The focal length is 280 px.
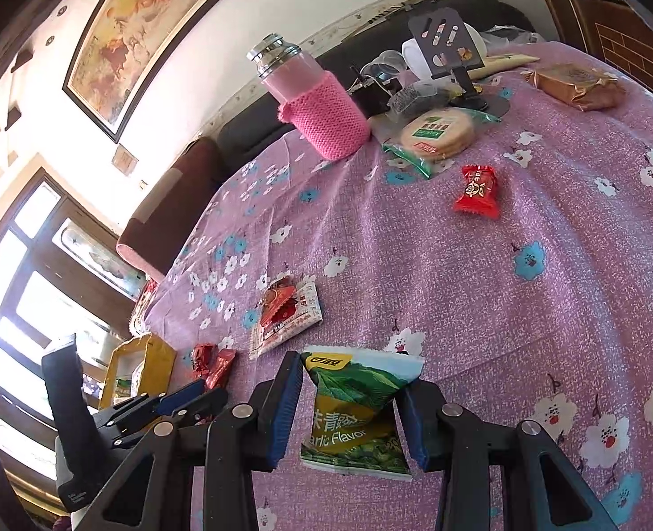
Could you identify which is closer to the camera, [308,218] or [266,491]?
[266,491]

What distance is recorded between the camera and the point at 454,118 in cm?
21.8

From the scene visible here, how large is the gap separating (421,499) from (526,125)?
0.281m

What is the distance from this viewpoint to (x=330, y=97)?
0.277m

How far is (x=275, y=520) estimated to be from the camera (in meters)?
0.116

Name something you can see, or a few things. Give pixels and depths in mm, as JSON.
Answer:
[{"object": "green pea packet", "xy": [358, 416], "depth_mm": 86}]

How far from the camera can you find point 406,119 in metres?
0.275

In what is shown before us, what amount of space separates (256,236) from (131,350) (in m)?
0.322

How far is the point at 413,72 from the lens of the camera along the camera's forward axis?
34.4 cm

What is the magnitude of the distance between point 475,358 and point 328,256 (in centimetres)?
14.1

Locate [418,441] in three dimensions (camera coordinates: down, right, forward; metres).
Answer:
(0.049, 0.026, 0.063)

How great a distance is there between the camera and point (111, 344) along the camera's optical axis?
2.336 meters

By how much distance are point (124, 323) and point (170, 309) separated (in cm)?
303.1

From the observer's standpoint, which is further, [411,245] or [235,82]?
[235,82]

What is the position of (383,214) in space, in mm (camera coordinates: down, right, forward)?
(-41, 45, 213)

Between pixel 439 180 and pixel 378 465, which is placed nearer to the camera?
pixel 378 465

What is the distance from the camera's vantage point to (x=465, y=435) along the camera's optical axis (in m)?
0.056

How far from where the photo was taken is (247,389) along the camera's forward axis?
201mm
